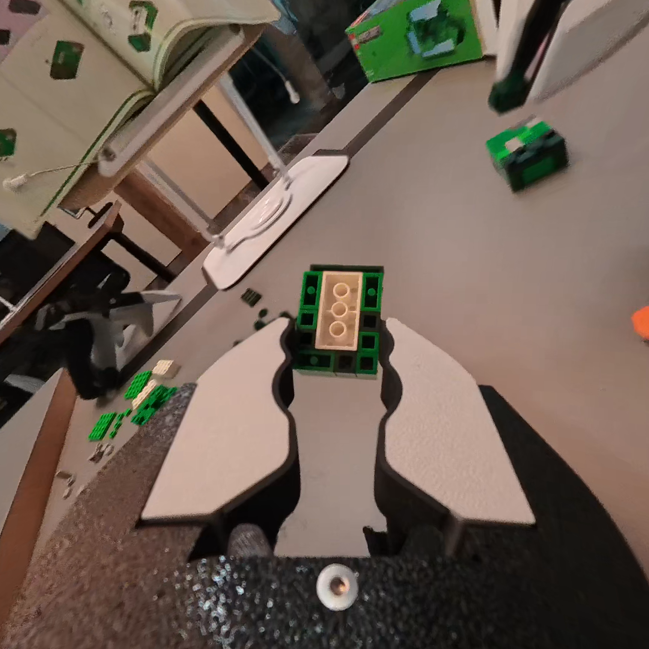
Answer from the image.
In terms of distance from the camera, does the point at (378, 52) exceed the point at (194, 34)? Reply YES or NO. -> YES.
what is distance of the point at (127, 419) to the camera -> Approx. 37.1 centimetres.
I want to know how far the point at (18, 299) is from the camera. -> Approx. 219.0 centimetres.
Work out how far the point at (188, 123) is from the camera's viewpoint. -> Approx. 332.7 centimetres.
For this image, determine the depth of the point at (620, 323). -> Approx. 14.0 centimetres.
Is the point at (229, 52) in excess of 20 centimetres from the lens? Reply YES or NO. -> YES.
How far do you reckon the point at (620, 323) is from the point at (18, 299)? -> Approx. 286.2 centimetres.
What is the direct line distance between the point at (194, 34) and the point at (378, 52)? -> Approx. 27.0 centimetres.
